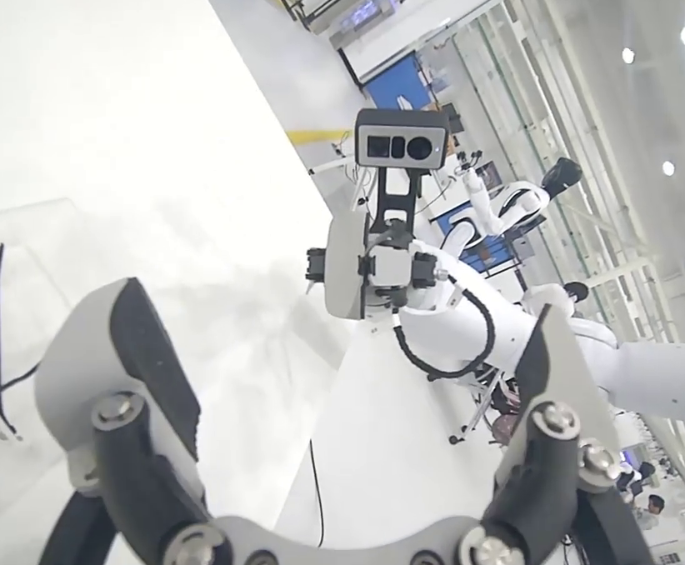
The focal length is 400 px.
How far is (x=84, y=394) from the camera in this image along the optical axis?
0.079 metres

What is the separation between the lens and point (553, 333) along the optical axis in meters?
0.108

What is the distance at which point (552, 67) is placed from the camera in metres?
5.115

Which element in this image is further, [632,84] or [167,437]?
[632,84]

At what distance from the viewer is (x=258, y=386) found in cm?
34.7

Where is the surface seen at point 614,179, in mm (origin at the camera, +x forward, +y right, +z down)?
(5308, 3695, -1402)

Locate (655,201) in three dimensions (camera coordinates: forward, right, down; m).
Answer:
(5.104, 4.131, -1.076)

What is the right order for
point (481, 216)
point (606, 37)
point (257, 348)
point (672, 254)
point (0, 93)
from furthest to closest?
point (672, 254), point (606, 37), point (481, 216), point (257, 348), point (0, 93)

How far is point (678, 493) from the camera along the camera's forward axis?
14.371ft

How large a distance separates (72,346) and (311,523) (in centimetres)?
147.4

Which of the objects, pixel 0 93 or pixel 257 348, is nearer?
pixel 0 93

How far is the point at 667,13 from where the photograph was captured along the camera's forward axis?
12.240 ft

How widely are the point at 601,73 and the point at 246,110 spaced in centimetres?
590.4

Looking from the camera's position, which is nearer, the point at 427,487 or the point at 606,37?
the point at 427,487

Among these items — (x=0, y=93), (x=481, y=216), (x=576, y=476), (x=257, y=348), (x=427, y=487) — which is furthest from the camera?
(x=481, y=216)

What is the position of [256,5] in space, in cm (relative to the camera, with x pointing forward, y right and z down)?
(345.0, -75.6, -241.9)

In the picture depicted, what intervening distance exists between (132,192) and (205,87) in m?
0.261

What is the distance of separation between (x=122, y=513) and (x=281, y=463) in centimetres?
28.6

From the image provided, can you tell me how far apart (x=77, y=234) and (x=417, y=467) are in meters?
2.449

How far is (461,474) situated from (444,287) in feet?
9.697

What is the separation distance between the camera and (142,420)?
0.075 meters

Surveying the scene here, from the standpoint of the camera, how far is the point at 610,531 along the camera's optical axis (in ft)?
0.233

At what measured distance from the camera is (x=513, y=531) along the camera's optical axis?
0.062 m
